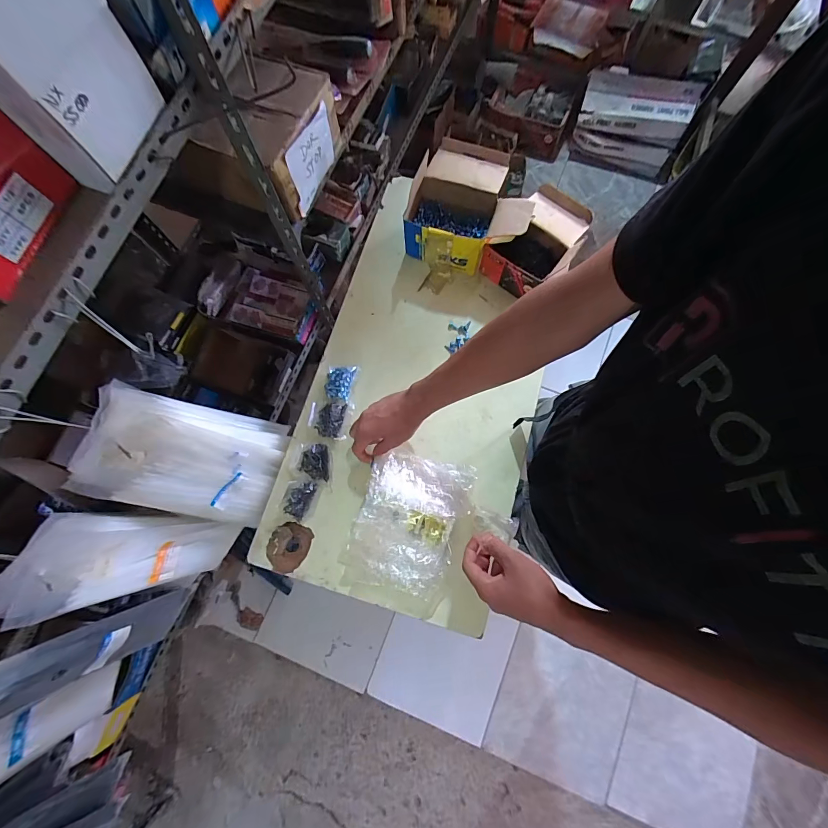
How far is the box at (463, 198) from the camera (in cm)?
69.4
